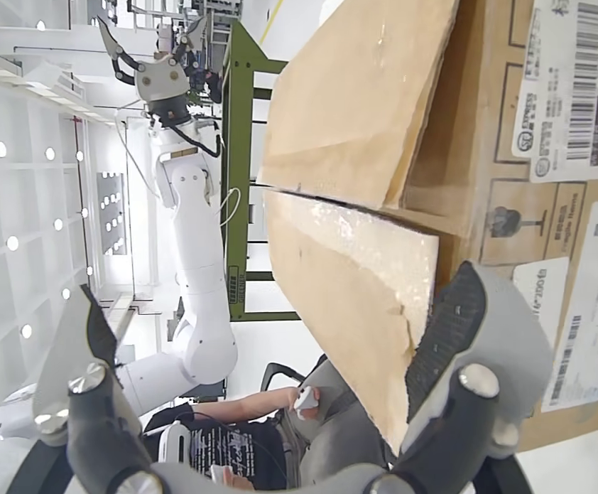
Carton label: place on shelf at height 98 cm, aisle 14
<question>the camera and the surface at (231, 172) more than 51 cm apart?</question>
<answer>yes</answer>
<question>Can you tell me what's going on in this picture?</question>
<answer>A gripper is at the flap of a cardboard box, with a white robot arm, a green frame and a seated person in the background of a bright white room.</answer>
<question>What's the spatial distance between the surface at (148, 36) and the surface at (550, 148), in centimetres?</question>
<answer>Roughly 626 cm in a straight line.</answer>
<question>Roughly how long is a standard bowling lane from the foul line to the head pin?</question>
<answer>It is about 18 metres, or 60 feet, long.</answer>
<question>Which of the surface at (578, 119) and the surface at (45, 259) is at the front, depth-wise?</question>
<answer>Going with the surface at (578, 119).</answer>
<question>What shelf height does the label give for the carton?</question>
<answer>The label gives a shelf height of 98 cm.</answer>
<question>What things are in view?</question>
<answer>A cardboard box with labels, gripper fingers, a white robot arm, a green metal frame, a seated person and ceiling lights.</answer>
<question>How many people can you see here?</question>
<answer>One person.</answer>
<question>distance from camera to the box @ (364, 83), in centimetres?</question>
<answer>Around 17 cm.</answer>
